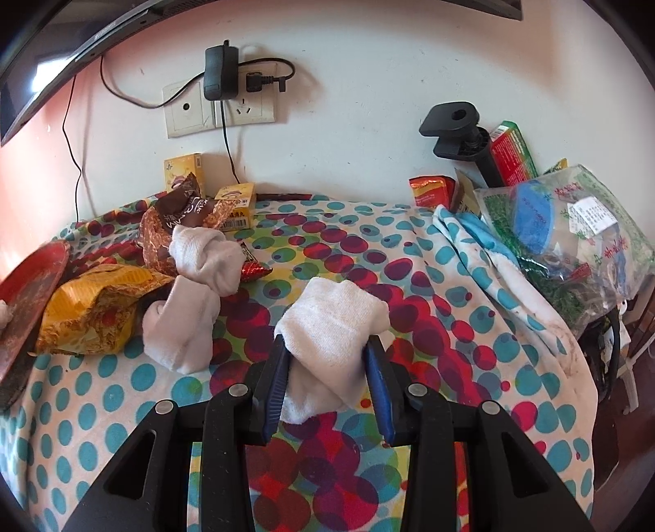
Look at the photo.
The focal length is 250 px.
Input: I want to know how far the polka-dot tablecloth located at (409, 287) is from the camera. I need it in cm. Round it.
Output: 21 cm
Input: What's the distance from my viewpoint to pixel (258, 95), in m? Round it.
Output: 0.25 m
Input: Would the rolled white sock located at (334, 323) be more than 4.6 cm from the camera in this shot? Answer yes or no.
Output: yes
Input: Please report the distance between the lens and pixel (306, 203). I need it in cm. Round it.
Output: 34 cm
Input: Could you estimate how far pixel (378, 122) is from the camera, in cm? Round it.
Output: 28 cm
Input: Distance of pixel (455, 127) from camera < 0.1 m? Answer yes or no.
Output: no
